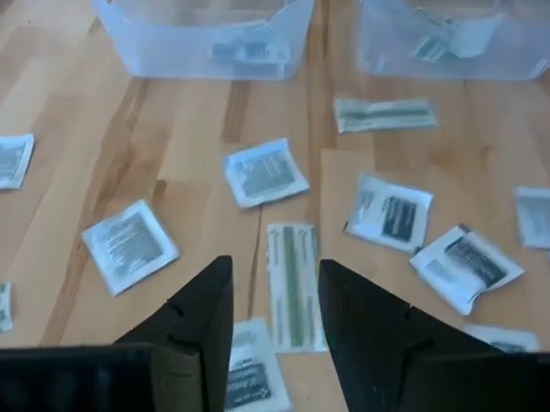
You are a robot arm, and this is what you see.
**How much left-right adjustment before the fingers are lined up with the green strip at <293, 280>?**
2.2 cm to the right

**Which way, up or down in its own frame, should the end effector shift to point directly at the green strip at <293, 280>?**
down

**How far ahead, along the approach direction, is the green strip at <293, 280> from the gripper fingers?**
12.2 cm

